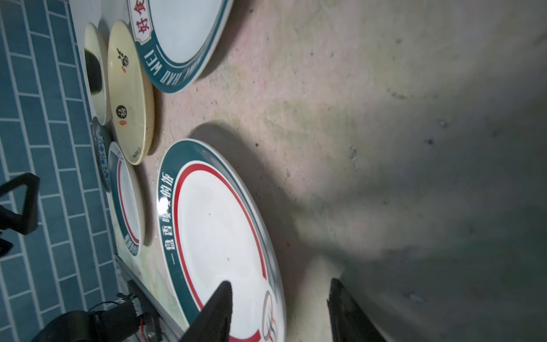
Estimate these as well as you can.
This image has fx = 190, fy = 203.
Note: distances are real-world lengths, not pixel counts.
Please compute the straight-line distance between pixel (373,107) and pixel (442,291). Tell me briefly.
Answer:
The Euclidean distance from pixel (373,107) to pixel (442,291) measures 6.8 cm.
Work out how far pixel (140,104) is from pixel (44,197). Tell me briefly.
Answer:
As the crow flies, pixel (140,104) to pixel (44,197) is 52.8 cm.
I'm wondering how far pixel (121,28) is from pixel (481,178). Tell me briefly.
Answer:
Between pixel (481,178) and pixel (121,28), the distance is 36.6 cm.
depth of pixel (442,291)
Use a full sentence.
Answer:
From the viewpoint of this photo, pixel (442,291) is 6.8 cm away.
